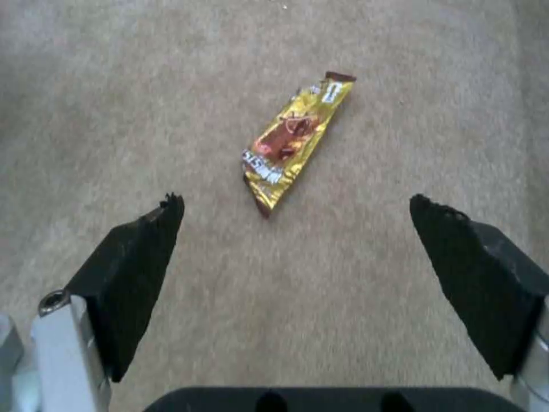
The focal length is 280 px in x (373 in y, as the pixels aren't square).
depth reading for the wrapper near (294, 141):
36.0 cm
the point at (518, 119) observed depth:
40.5 cm
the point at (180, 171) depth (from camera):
34.9 cm
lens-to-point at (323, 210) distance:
33.2 cm
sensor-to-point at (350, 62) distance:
44.9 cm
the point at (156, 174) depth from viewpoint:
34.6 cm
